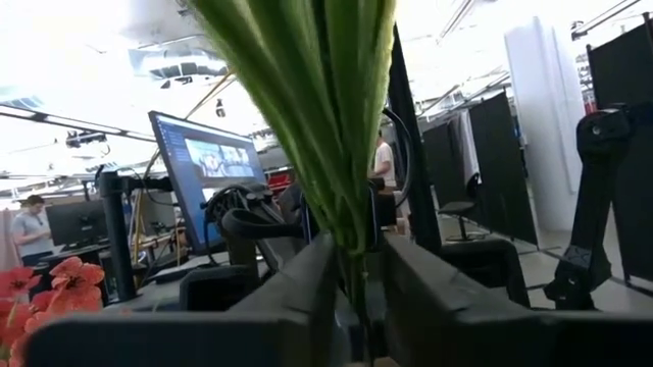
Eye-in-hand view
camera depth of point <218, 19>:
3 inches
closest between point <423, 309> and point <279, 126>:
point <423, 309>
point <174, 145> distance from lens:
38 inches
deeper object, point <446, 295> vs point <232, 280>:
point <232, 280>
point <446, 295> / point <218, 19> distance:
3 inches
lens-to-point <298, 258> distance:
3 inches
